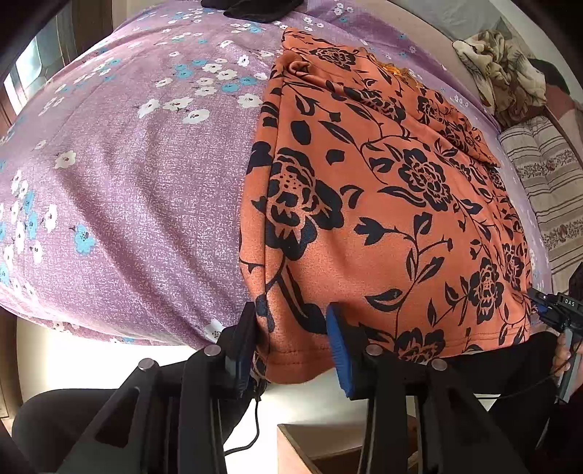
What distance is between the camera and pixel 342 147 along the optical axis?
0.161 metres

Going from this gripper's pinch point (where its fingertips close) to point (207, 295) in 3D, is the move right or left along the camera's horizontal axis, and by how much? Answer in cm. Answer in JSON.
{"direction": "left", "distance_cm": 4.5}

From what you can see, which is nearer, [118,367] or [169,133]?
[169,133]

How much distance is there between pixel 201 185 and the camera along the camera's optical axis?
0.404ft

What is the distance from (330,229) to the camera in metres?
0.133

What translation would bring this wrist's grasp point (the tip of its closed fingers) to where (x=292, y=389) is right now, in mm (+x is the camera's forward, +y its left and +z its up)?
(337, -5, -301)

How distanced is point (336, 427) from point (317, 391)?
13.5 cm

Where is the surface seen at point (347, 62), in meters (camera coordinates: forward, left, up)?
(0.233, -0.083, 0.276)

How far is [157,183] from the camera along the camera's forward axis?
11.5 cm

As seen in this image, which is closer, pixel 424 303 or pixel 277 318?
pixel 277 318

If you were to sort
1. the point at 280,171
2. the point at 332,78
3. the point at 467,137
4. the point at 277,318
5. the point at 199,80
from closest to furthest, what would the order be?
the point at 277,318, the point at 280,171, the point at 199,80, the point at 332,78, the point at 467,137

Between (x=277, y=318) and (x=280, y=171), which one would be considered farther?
(x=280, y=171)

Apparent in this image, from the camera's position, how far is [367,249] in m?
0.137

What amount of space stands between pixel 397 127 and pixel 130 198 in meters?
0.242

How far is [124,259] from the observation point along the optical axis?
0.100m

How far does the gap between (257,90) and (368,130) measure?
0.112 meters

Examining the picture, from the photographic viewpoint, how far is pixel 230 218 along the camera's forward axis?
0.123 metres

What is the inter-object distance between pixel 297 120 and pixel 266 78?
0.095 meters

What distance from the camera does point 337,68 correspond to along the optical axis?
21.4cm

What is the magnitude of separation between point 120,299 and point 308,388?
1.658 ft

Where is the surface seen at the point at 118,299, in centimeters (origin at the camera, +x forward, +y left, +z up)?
(10.6, 10.7, -3.0)

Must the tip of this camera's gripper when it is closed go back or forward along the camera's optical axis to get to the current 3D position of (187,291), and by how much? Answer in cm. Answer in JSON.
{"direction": "back", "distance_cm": 1.9}

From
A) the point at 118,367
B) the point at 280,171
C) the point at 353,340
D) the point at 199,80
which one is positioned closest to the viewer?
the point at 353,340

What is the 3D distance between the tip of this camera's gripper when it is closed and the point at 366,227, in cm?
7.2

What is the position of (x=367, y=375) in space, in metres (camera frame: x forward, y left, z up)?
(0.070, -0.028, -0.046)

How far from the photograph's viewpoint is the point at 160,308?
0.108 meters

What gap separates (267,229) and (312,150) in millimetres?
71
